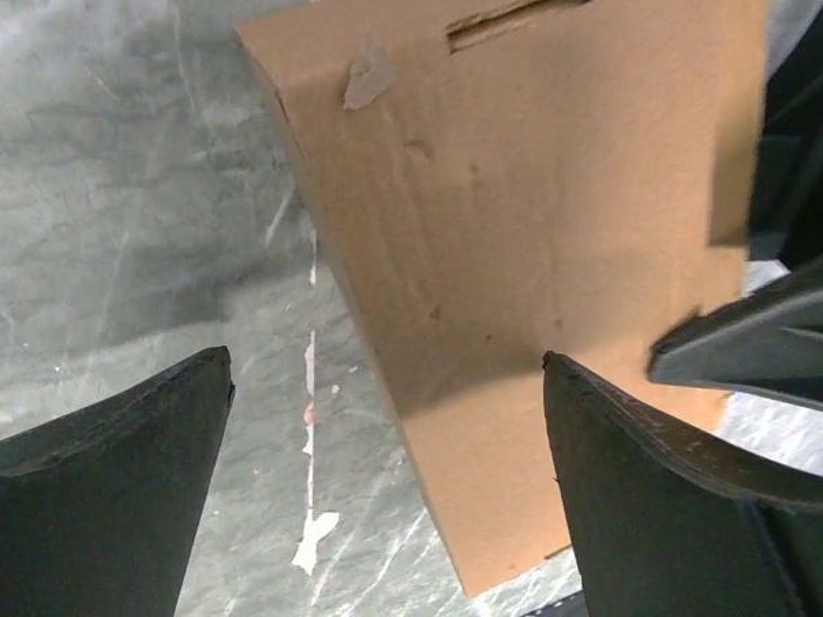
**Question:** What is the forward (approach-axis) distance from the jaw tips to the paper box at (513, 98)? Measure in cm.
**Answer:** The paper box at (513, 98) lies ahead of the gripper tips, along the gripper axis, by 1.9 centimeters.

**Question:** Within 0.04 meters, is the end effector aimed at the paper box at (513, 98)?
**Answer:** No

